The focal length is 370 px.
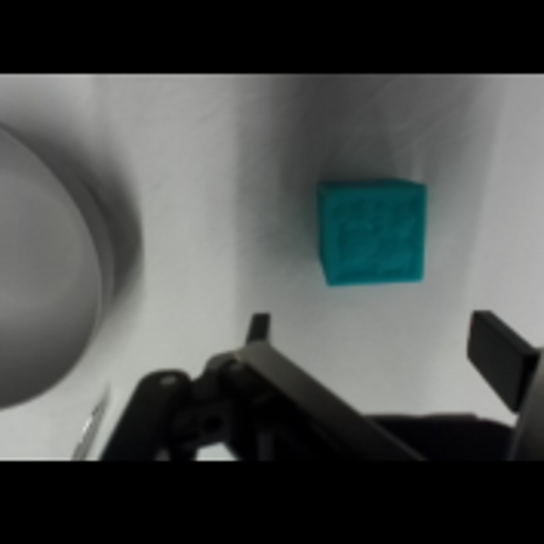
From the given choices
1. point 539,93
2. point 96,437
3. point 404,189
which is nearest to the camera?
point 404,189

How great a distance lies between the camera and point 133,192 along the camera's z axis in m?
0.249

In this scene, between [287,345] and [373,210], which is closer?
[373,210]

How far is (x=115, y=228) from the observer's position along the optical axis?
25.6 centimetres

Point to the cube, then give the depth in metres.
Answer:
[370,232], 0.199 metres

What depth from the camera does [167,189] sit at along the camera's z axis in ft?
0.811

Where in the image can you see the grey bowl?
(13,262)

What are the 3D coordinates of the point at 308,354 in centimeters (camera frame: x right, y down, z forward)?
(2.8, 6.2, 27.5)

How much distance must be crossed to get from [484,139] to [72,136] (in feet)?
0.856

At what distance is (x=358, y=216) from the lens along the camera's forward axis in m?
0.196

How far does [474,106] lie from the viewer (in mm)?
225

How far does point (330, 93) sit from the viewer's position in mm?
227

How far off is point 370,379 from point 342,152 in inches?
6.60

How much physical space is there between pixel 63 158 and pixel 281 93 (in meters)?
0.144

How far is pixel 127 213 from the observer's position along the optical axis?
0.253m

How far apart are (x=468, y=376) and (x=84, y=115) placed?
32.1 centimetres

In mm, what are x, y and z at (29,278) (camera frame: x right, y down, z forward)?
(-166, 4, 267)

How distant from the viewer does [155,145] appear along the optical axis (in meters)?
0.240
